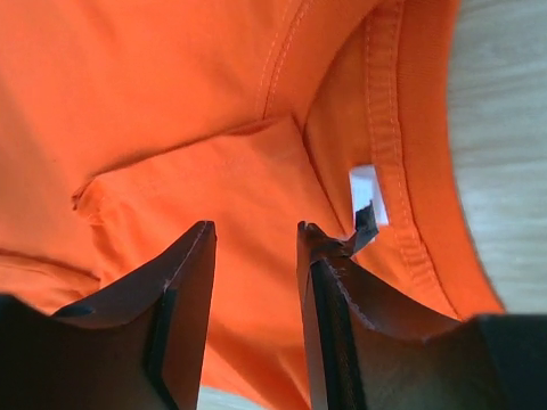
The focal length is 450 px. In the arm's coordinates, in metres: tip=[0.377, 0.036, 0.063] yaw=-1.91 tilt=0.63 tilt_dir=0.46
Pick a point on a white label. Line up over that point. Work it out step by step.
White label: at (364, 177)
Going straight down, the gripper lands at: (306, 179)
Gap right in the picture ≈ 0.023 m
Gap up in the picture ≈ 0.006 m
Picture right, in the arm's axes = (cos(yaw), sin(yaw)) = (cos(-1.91), sin(-1.91)) = (-0.333, -0.943)
Picture up, in the arm's axes = (-sin(yaw), cos(yaw)) = (0.943, -0.333)
Move = gap right · picture right + gap up · picture up = 0.023 · (-0.333, -0.943) + 0.006 · (0.943, -0.333) = (-0.002, -0.024) m
Target = tip + move = (0.377, 0.036) + (-0.002, -0.024) = (0.375, 0.012) m
Distance to move = √((-0.002)² + (-0.024)²) = 0.024 m
Lined up before the move (within 0.02 m)? 0.024 ≥ 0.02, so no
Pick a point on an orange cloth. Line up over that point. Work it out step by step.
Orange cloth: at (171, 66)
Going straight down, the gripper lands at: (306, 179)
Gap right in the picture ≈ -0.064 m
Gap up in the picture ≈ 0.040 m
Picture right, in the arm's axes = (cos(yaw), sin(yaw)) = (cos(-1.91), sin(-1.91)) = (-0.333, -0.943)
Picture up, in the arm's axes = (-sin(yaw), cos(yaw)) = (0.943, -0.333)
Move = gap right · picture right + gap up · picture up = -0.064 · (-0.333, -0.943) + 0.040 · (0.943, -0.333) = (0.059, 0.047) m
Target = tip + move = (0.377, 0.036) + (0.059, 0.047) = (0.436, 0.083) m
Distance to move = √(0.059² + 0.047²) = 0.075 m
Lined up before the move (within 0.02 m)? 0.075 ≥ 0.02, so no
